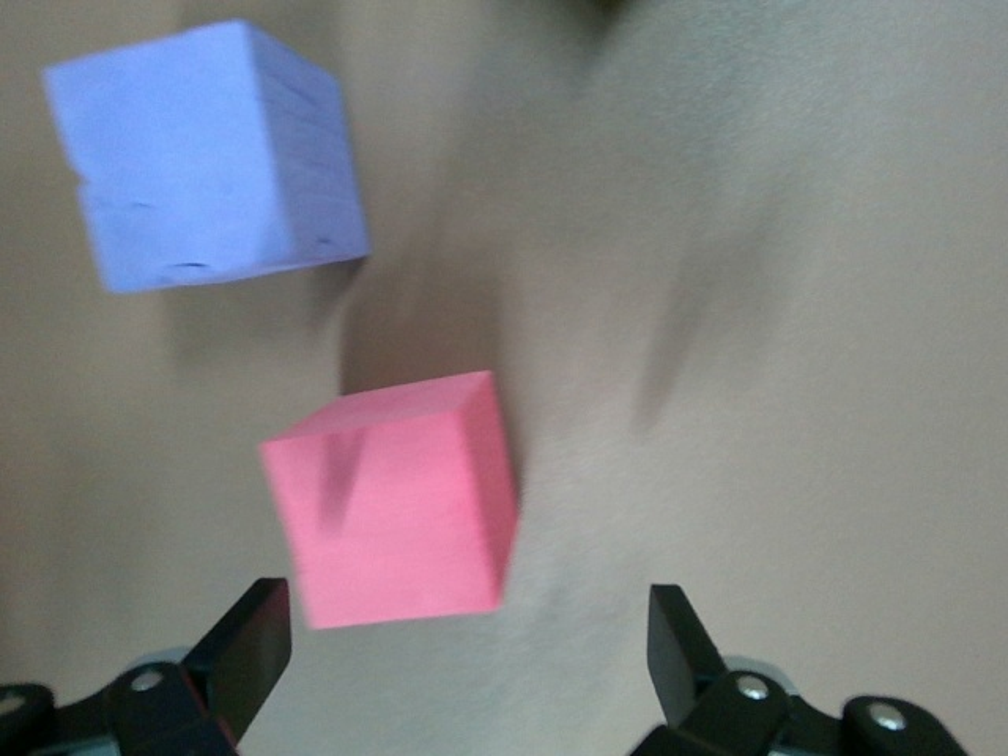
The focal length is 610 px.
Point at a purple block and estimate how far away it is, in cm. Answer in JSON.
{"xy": [205, 134], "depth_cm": 16.0}
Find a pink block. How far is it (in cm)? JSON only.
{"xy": [394, 489], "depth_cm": 17.2}
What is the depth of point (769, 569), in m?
0.223
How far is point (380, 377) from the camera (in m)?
0.227
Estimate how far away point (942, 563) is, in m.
0.214
